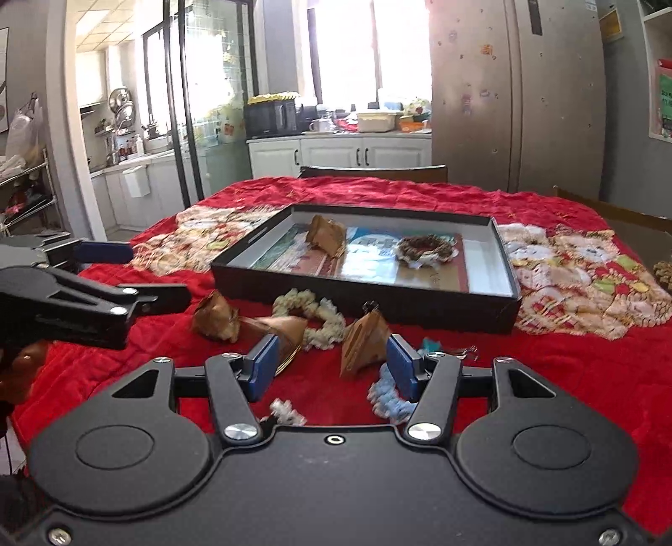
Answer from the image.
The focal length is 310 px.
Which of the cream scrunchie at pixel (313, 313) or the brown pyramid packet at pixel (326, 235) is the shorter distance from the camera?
The cream scrunchie.
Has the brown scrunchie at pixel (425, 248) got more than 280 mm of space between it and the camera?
Yes.
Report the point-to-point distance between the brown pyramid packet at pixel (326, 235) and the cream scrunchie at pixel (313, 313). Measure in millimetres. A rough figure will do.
139 mm.
